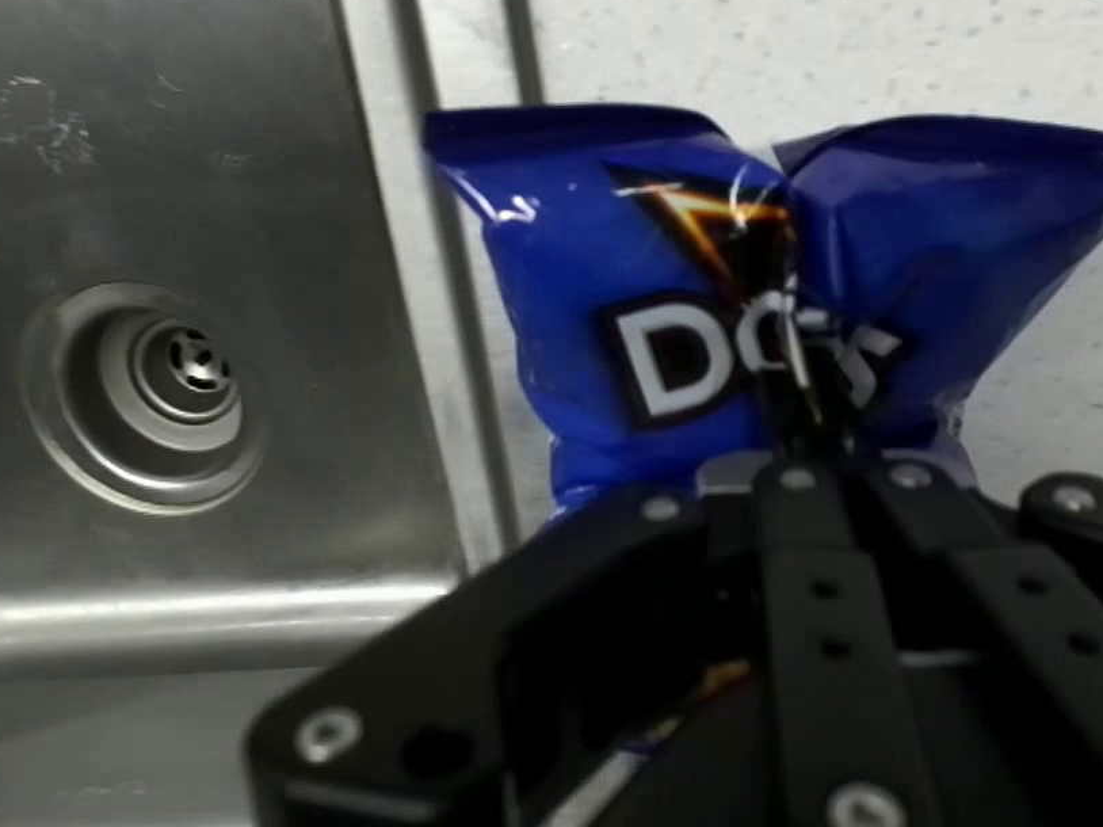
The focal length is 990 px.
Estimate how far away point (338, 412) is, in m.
0.455
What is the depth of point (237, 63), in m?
0.400
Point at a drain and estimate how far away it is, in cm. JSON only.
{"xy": [130, 384], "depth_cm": 49.1}
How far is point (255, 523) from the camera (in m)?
0.476
